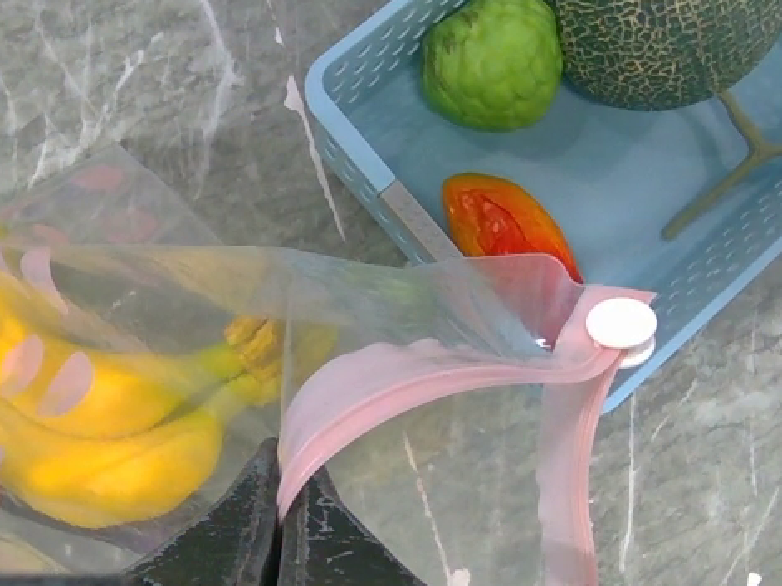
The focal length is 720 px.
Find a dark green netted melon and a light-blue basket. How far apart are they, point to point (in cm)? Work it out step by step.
Dark green netted melon: at (668, 29), depth: about 32.8 cm
Light-blue basket: at (615, 166), depth: about 42.2 cm
Offset in the image plane: about 4.0 cm
Depth offset = 42.2 - 32.8 = 9.4 cm
Total distance = sqrt(offset in the image plane^2 + depth offset^2) = sqrt(4.0^2 + 9.4^2) = 10.2 cm
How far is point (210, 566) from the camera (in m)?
0.083
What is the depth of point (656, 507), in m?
0.413
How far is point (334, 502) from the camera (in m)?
0.107
